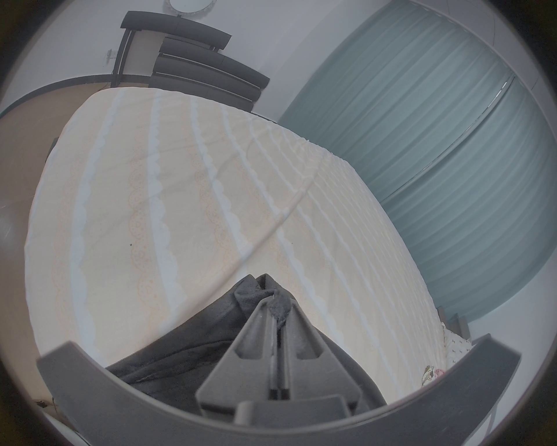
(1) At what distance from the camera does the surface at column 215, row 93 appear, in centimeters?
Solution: The surface at column 215, row 93 sits about 116.1cm away.
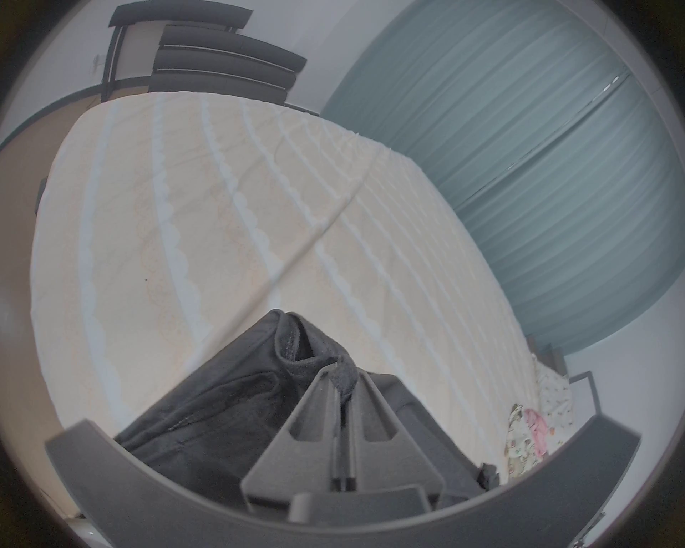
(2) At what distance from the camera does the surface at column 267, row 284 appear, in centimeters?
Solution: The surface at column 267, row 284 sits about 15.4cm away.
